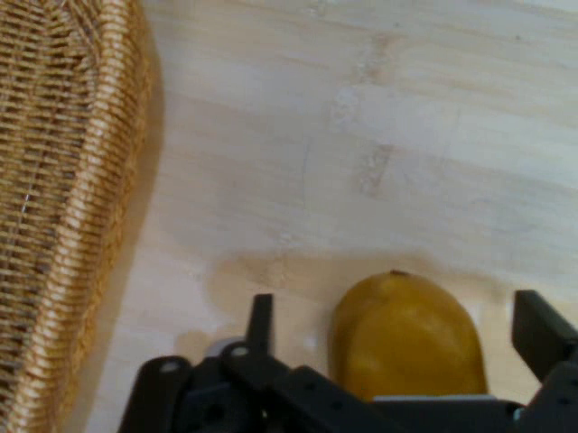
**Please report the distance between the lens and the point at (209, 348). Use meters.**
0.235

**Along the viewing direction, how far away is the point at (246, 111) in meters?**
0.248

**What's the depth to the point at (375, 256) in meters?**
0.231

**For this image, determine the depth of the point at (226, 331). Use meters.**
0.236

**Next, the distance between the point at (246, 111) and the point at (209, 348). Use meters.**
0.106

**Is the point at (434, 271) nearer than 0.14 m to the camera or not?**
no

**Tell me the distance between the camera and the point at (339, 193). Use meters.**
0.235

